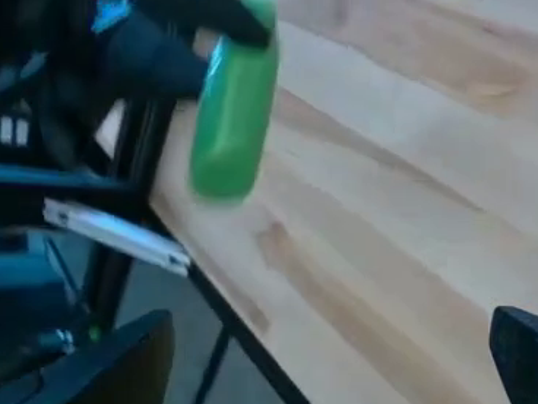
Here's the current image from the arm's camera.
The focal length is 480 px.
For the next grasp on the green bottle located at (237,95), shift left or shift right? Left
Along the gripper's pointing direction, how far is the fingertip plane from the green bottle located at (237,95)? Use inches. 3.7 in
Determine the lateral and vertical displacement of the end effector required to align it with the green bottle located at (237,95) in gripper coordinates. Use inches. 1.3 in to the left and 1.9 in up
